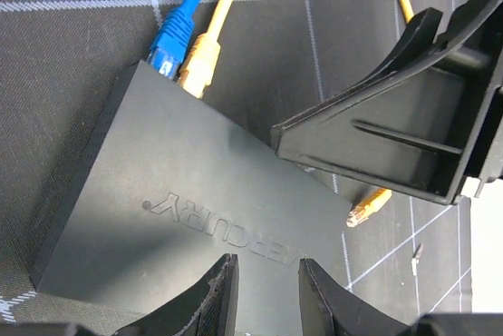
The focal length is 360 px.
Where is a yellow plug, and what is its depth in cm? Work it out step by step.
Position in the image: (197, 72)
Opposite edges: (195, 43), (219, 50)
Apparent size = √((219 − 195)² + (50 − 43)²) = 25 px
Real size ≈ 1.2 cm
Distance = focal length × real size / apparent size = 360 × 1.2 / 25 = 17.3 cm
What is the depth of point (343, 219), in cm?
23.7
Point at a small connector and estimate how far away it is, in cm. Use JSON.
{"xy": [169, 47], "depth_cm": 15.4}
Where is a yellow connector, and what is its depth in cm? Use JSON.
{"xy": [380, 197], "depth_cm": 27.8}
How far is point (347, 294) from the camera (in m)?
0.10
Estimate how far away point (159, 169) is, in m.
0.15
